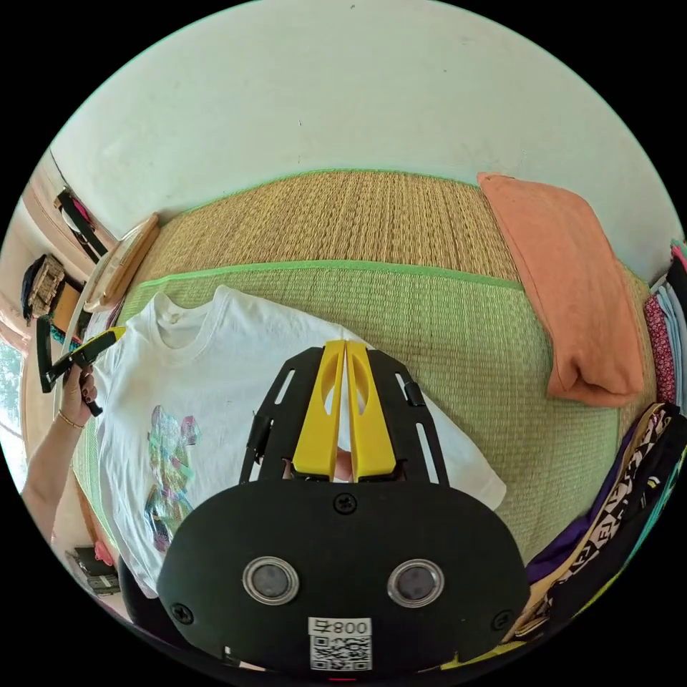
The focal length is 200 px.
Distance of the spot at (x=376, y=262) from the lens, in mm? 223 millimeters or so.
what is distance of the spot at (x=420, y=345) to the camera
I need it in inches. The camera is 7.4 inches from the spot at (x=420, y=345).
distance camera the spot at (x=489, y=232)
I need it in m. That's 0.223 meters.
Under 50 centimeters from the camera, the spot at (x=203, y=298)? yes
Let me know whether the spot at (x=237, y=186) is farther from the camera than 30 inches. no
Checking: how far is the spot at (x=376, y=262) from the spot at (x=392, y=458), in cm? Around 21.3 centimeters, point to point.
